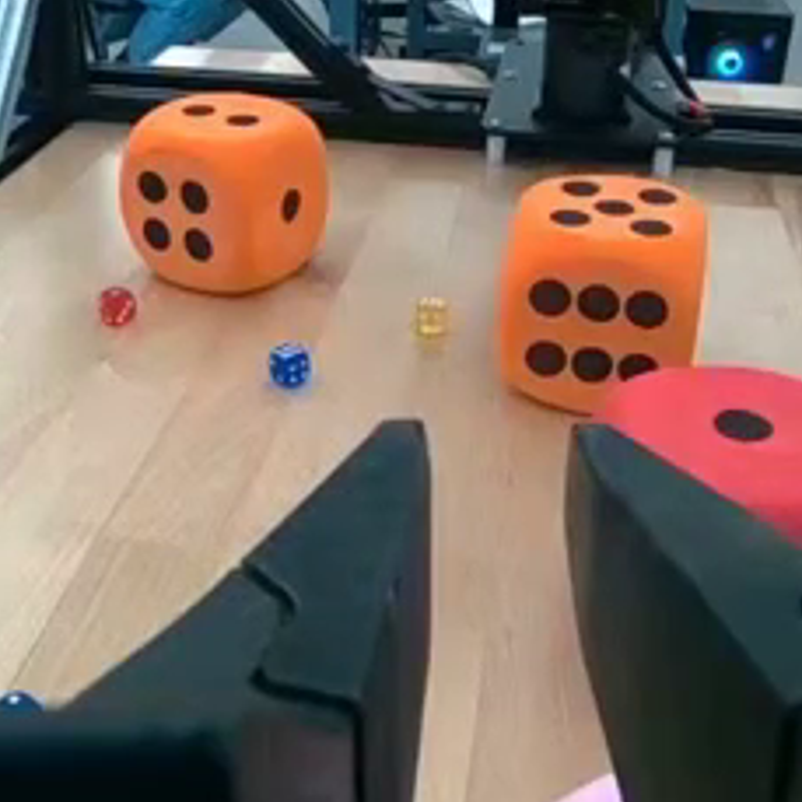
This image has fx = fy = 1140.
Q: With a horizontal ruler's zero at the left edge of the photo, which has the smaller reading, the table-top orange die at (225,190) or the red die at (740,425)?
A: The table-top orange die.
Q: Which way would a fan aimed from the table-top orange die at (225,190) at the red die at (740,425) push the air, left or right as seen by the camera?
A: Right.
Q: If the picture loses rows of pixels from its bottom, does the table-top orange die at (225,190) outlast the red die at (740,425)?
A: Yes.
